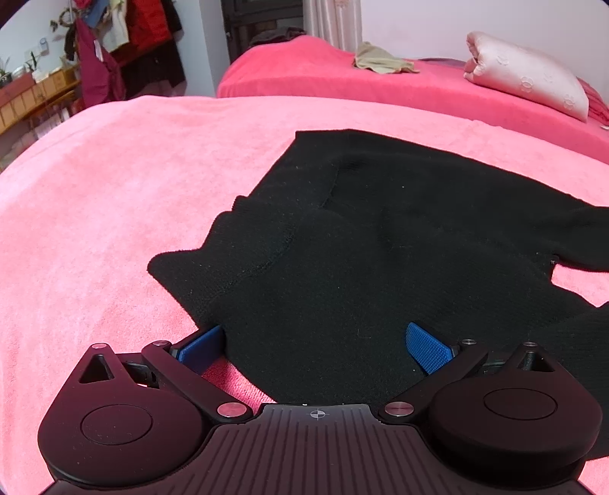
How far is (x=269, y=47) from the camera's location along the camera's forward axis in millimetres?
854

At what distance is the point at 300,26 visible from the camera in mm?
1243

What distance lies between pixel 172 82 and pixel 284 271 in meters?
1.95

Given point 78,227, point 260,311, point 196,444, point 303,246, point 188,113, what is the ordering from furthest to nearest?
point 188,113, point 78,227, point 303,246, point 260,311, point 196,444

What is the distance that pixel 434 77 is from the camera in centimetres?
77.6

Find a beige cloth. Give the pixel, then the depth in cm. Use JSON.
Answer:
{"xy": [381, 63], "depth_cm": 82.4}

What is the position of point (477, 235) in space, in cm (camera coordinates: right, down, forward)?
(12.2, -1.5, 18.7)

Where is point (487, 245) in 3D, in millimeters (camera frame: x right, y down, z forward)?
(123, -7, 174)

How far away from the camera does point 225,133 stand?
370 mm

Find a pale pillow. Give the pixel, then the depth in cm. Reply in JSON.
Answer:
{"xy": [525, 76], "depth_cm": 59.2}

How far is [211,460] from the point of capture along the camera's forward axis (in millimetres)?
42

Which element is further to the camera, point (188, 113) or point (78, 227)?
point (188, 113)

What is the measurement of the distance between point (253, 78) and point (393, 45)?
0.81 meters

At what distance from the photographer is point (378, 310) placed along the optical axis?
0.15 metres

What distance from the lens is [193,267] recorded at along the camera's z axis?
0.17 metres

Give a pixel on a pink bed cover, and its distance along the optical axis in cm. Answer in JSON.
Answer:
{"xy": [114, 198], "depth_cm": 27.2}

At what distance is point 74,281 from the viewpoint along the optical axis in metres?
0.18

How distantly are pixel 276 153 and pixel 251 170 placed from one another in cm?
4.2

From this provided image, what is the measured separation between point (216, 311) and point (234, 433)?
0.10 m
